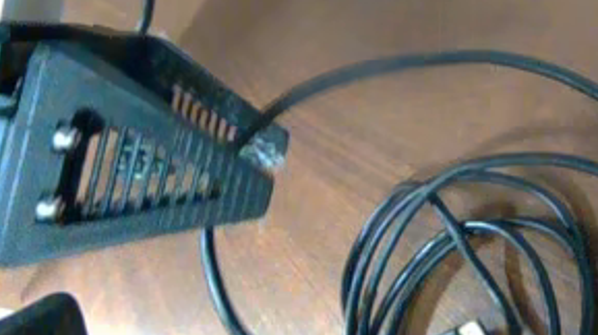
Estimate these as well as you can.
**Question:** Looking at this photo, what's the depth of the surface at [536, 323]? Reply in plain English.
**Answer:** The surface at [536, 323] appears at a camera distance of 28.5 cm.

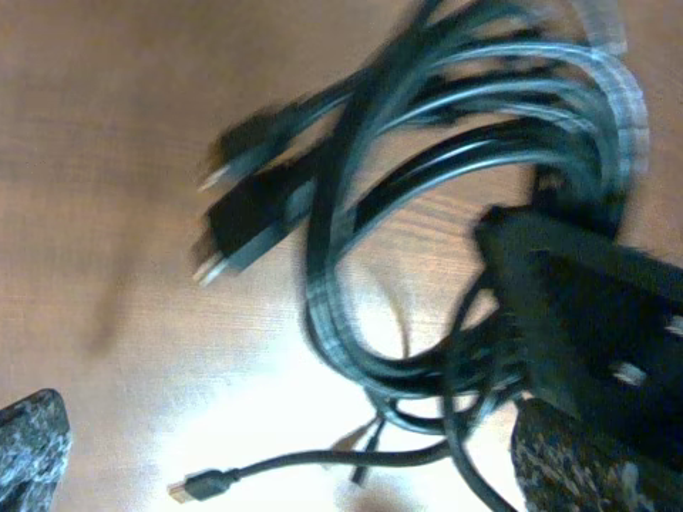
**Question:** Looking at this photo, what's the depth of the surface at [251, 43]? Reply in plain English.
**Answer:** The surface at [251, 43] appears at a camera distance of 26.2 cm.

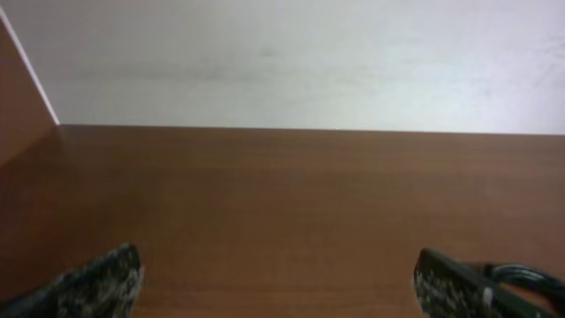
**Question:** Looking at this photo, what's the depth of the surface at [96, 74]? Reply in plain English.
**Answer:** The surface at [96, 74] appears at a camera distance of 59.8 cm.

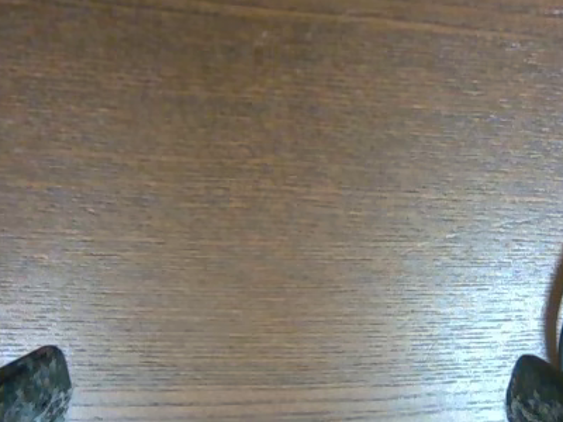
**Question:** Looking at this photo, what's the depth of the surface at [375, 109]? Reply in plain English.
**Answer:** The surface at [375, 109] appears at a camera distance of 14.6 cm.

